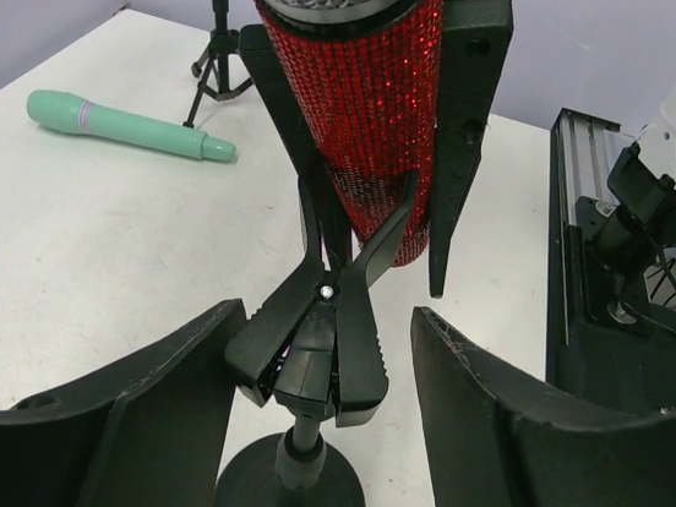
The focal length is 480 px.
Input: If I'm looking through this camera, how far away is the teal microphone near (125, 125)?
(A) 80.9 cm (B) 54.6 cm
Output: (B)
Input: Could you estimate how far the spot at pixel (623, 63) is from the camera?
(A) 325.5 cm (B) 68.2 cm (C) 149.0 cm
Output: (B)
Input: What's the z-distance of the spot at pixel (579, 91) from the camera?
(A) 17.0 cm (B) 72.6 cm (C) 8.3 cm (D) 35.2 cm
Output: (B)
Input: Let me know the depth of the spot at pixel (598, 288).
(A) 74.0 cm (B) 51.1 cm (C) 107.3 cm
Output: (B)
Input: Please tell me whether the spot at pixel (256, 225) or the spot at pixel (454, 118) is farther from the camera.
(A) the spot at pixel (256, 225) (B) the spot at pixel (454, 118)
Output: (A)
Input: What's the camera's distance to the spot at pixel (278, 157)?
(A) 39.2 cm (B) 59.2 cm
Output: (B)
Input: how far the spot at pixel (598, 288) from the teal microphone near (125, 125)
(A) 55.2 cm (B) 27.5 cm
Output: (A)
